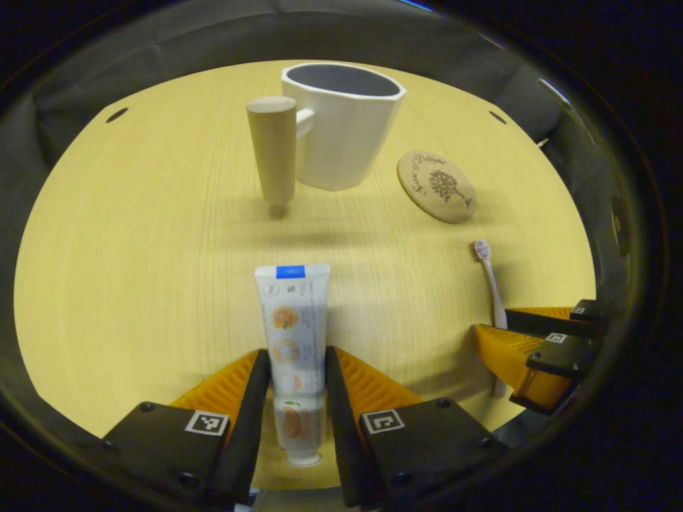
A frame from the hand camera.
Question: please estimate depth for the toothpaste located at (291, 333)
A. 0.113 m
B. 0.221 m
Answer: A

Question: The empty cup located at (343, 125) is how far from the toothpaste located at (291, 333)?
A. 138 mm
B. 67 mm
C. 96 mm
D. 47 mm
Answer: A

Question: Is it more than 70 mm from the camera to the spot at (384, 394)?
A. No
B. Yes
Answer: B

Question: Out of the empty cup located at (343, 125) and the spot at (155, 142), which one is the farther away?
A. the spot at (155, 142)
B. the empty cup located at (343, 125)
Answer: A

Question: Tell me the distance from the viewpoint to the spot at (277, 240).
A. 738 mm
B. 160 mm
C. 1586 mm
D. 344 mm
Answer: B

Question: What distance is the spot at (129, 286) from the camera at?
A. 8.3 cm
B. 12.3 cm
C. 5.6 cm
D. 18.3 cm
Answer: B

